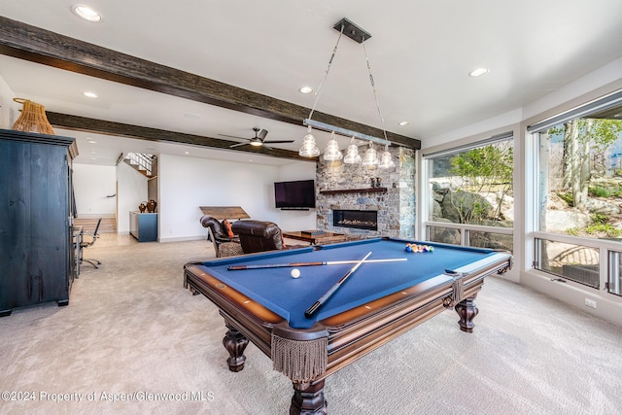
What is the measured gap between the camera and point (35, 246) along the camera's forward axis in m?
2.79

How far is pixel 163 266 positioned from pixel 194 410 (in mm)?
3884

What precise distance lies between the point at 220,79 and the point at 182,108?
1331 millimetres

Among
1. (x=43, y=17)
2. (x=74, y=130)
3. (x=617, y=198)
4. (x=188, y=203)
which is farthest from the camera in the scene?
(x=188, y=203)

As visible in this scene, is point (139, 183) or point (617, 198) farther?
point (139, 183)

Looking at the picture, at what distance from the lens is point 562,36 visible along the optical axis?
213 centimetres

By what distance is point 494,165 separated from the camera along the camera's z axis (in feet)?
14.4

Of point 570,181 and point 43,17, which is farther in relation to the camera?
point 570,181

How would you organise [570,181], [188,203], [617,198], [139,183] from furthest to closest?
[139,183], [188,203], [570,181], [617,198]

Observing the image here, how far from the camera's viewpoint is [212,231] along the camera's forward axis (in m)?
4.58

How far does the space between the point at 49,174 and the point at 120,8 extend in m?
2.13

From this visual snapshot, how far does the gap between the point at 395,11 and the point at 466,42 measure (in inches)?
32.0

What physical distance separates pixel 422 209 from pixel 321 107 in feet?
10.6

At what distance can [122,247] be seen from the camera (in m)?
6.73

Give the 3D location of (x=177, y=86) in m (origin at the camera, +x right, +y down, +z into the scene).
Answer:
(-1.41, -1.27, 2.69)

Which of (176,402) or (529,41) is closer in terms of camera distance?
(176,402)

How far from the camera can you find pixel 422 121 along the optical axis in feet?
14.3

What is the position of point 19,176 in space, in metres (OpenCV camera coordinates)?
(-3.09, -0.33, 2.71)

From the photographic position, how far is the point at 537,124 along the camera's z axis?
346 cm

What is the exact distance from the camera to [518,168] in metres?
3.72

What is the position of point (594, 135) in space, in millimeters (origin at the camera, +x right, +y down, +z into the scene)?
(3229, -820, 2904)

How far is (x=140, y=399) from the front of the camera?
1.53 m

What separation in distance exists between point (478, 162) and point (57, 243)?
248 inches
